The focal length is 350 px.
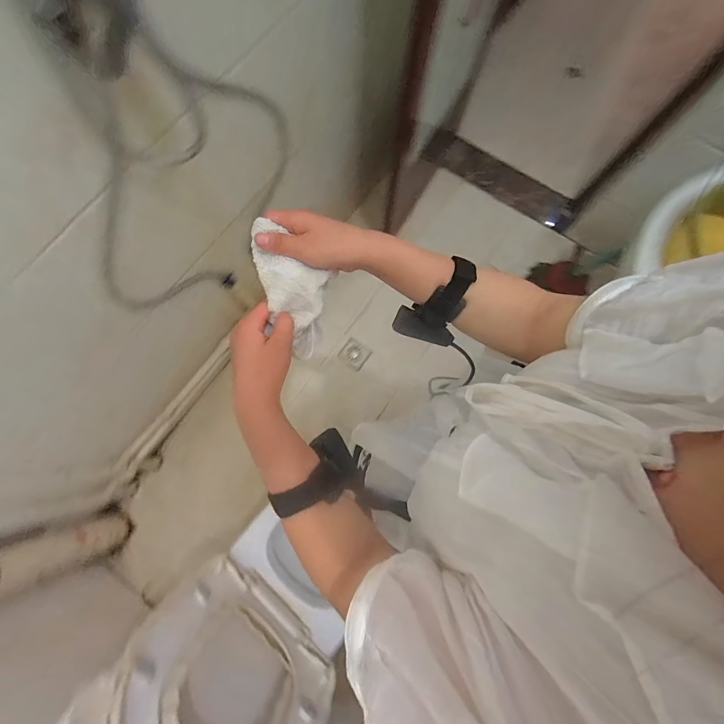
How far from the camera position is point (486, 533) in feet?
0.694

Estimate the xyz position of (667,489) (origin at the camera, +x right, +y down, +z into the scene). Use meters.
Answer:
(0.156, 0.065, 0.187)

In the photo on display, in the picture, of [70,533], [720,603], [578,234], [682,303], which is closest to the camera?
[720,603]

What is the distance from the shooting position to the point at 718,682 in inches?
4.65

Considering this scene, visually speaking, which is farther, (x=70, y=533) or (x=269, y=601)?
(x=70, y=533)

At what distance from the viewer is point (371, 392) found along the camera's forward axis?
1555 mm

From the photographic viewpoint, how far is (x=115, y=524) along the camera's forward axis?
1284 millimetres

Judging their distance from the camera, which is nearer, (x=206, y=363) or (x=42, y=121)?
(x=42, y=121)

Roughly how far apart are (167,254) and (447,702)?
963 mm

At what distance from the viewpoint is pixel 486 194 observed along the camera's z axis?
181.4 centimetres

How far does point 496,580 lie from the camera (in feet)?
0.619

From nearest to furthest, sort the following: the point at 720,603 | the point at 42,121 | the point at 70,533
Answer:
the point at 720,603, the point at 42,121, the point at 70,533

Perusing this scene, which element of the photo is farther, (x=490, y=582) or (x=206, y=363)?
(x=206, y=363)

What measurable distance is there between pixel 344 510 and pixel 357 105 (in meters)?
1.361

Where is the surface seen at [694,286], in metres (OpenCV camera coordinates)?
(0.222, -0.051, 0.241)

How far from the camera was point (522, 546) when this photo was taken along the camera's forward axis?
192mm

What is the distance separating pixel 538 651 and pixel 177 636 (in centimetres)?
74.2

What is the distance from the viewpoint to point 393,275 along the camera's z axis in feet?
1.216

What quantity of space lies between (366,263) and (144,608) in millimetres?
1450

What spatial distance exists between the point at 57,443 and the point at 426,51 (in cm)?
147.2

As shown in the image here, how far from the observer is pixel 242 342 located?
0.347 metres

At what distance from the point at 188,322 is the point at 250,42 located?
85.4 cm

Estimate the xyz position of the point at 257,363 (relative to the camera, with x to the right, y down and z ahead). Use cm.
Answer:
(-10.5, 0.1, 35.0)
